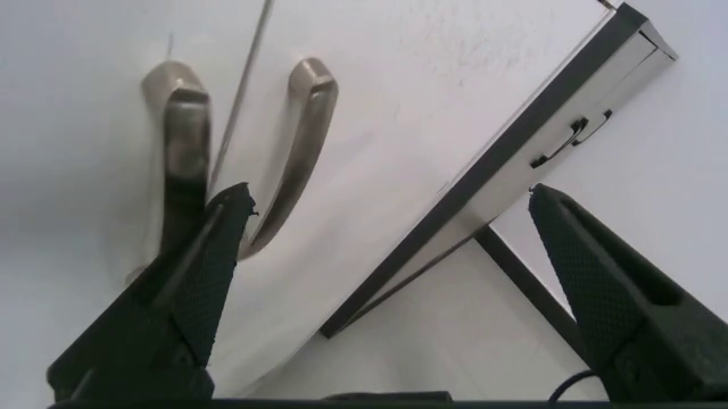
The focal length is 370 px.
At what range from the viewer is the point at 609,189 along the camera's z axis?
120.3 centimetres

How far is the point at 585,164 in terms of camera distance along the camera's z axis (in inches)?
48.59

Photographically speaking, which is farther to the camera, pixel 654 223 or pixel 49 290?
pixel 654 223

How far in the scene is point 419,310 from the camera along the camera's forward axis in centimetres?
119.7

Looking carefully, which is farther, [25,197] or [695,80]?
[695,80]

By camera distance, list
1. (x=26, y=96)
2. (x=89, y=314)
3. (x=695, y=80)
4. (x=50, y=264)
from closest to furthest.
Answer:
(x=26, y=96)
(x=50, y=264)
(x=89, y=314)
(x=695, y=80)

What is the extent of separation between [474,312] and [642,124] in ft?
2.58

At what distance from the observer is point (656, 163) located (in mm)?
1112

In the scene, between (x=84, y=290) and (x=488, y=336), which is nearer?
(x=84, y=290)

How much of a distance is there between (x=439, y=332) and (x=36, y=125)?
118.6 cm

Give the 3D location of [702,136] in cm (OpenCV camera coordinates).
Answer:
(95.1, -20.0, 102.8)

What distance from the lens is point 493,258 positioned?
1.49 m

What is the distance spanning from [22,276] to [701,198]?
4.663 ft

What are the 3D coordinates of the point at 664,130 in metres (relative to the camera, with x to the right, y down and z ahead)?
(0.894, -0.231, 1.085)

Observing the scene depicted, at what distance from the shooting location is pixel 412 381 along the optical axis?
40.44 inches

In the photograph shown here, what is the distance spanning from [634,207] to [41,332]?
1.42 meters

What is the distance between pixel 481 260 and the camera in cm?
146.4

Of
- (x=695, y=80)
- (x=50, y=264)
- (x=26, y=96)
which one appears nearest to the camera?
(x=26, y=96)

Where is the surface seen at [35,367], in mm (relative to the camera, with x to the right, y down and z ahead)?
(-167, 82, 190)

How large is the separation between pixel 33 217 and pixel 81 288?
0.177 ft

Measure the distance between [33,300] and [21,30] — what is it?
0.12 metres

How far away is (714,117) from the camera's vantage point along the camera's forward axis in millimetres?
1007

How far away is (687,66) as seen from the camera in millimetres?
1030
